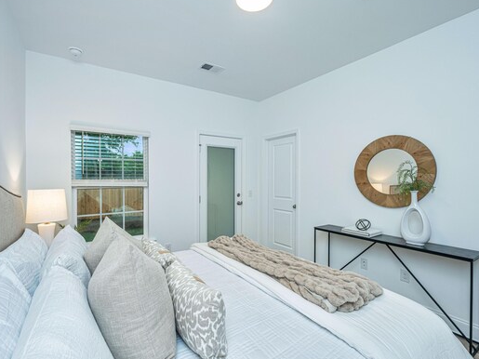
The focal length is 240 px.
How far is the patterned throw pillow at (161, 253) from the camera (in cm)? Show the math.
Edge pixels: (142, 239), (171, 263)
Real span: about 23.2 cm
Span in the image = sqrt((171 - 142)^2 + (263 - 239)^2) = 38 px
Distance = focal length * real span / span in the image = 240 * 23.2 / 38 = 146.5 cm
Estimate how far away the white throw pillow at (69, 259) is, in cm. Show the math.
Edge pixels: (66, 225), (85, 287)
Real span: about 30.4 cm
Span in the image = sqrt((85 - 66)^2 + (287 - 225)^2) = 65 px
Distance = focal length * real span / span in the image = 240 * 30.4 / 65 = 112.2 cm
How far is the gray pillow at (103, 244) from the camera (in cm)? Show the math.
Edge pixels: (86, 265), (139, 240)
Real span: about 30.3 cm
Span in the image = sqrt((139 - 86)^2 + (265 - 240)^2) = 59 px
Distance = focal length * real span / span in the image = 240 * 30.3 / 59 = 123.3 cm
